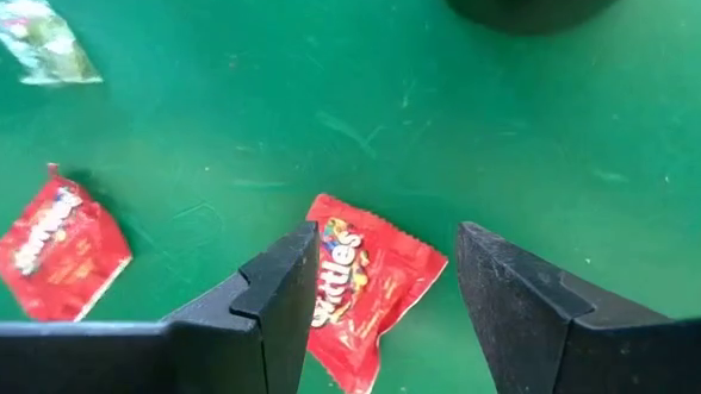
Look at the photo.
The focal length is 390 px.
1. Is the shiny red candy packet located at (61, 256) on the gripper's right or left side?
My answer: left.
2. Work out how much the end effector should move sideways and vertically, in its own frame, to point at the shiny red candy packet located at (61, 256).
Go 0.185m left and 0.067m down.
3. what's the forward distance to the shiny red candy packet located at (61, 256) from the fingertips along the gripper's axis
0.097m in the pointing direction.
